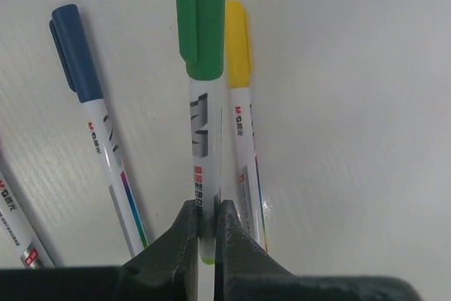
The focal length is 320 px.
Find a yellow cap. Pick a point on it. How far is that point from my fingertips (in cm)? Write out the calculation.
Where the fingertips would meet: pixel (211, 207), depth ≈ 14.8 cm
Yellow cap: pixel (237, 23), depth ≈ 15.6 cm
Forward = object depth - fingertip depth = 15.6 - 14.8 = 0.8 cm
Right of the fingertips ≈ 1.2 cm
Down from the fingertips ≈ -8.8 cm
Distance = sqrt(forward^2 + right^2 + down^2) = sqrt(0.8^2 + 1.2^2 + (-8.8)^2) = 8.9 cm
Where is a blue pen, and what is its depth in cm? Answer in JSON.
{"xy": [68, 30], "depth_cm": 13.9}
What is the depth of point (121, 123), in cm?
15.9
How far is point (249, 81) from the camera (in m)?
0.17
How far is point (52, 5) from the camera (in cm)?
14.4
